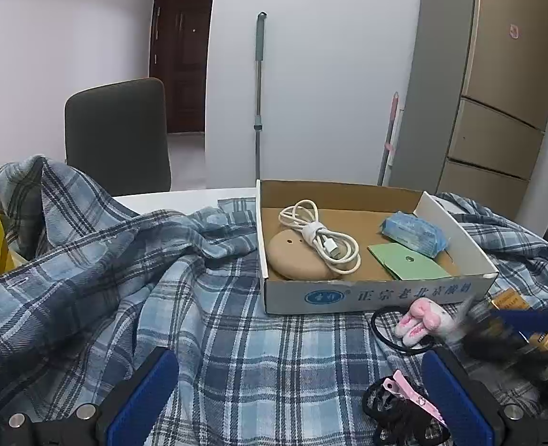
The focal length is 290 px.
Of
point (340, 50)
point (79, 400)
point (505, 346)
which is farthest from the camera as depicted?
point (340, 50)

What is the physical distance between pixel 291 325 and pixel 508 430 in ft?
0.626

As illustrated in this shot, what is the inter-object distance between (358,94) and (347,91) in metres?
0.056

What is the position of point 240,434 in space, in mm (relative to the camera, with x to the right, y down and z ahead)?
(-23, 126, 143)

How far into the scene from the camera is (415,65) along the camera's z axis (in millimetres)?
1144

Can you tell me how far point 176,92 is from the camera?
139.90 inches

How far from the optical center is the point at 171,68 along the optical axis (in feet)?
11.123

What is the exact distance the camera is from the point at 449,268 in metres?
0.299

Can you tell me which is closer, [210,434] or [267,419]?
[210,434]

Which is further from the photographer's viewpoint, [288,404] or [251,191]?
[251,191]

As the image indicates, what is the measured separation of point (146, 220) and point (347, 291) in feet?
0.631

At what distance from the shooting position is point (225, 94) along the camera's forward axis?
1263 millimetres

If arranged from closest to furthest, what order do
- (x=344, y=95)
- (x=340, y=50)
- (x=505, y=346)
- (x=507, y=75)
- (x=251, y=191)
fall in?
(x=505, y=346)
(x=251, y=191)
(x=507, y=75)
(x=340, y=50)
(x=344, y=95)

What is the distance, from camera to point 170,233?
0.860 feet

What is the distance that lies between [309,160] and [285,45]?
59.1cm

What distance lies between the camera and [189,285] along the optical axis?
8.79 inches

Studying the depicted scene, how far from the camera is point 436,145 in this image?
3.385 ft

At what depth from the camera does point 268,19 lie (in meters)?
1.095

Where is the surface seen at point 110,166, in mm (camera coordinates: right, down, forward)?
(-564, -211, 885)

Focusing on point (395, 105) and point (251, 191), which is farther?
point (395, 105)

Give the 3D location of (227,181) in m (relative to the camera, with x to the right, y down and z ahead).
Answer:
(-0.240, -0.215, 1.479)

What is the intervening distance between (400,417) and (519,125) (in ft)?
4.174

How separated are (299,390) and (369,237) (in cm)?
22.0
